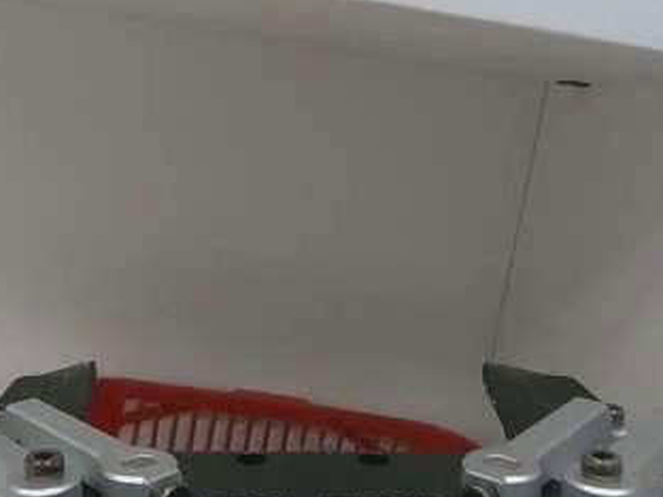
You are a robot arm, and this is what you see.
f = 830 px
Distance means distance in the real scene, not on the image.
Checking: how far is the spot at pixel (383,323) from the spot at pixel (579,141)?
155 mm
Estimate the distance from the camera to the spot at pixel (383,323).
507 mm
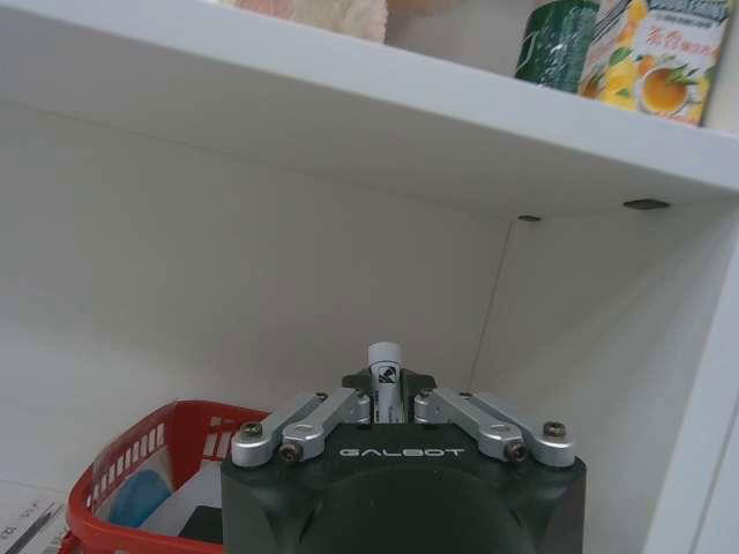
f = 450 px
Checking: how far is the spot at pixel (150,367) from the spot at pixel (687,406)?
383 mm
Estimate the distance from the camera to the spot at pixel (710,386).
163 mm
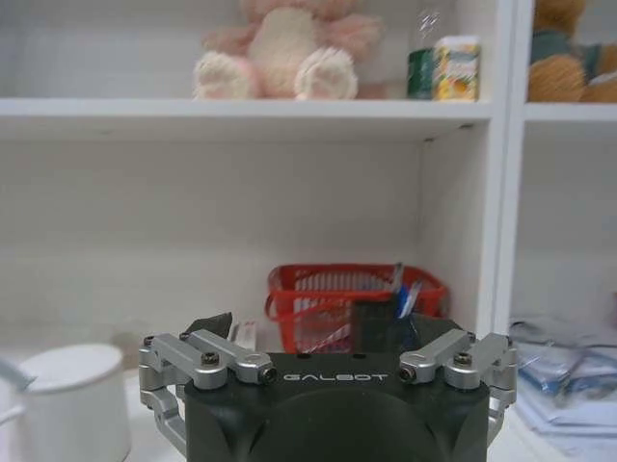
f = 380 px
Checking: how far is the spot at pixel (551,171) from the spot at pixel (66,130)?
769 mm
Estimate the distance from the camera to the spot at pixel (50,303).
674 mm
